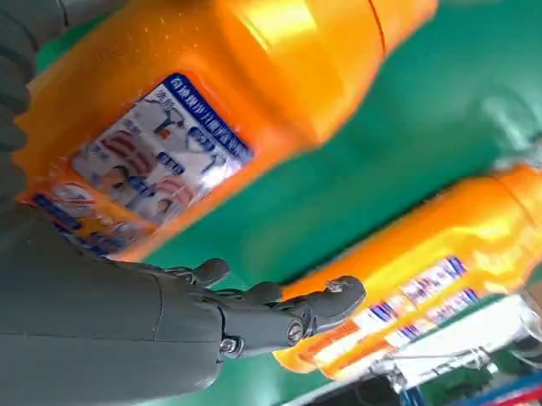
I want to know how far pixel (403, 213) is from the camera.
323 millimetres or so.
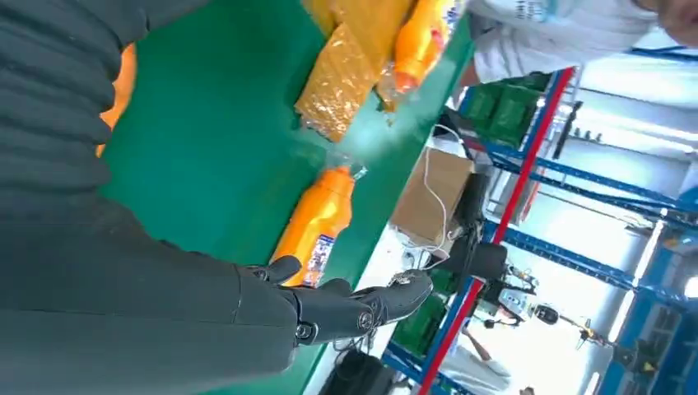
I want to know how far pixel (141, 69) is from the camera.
268 millimetres or so.
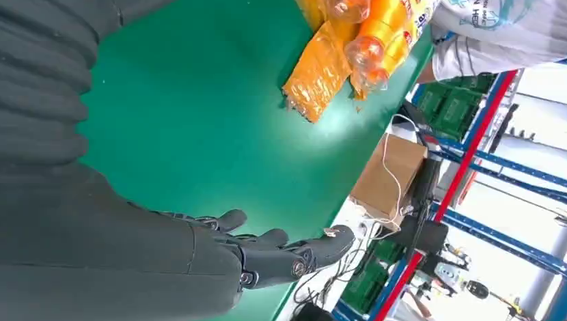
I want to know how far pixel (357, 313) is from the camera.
2291 millimetres or so.
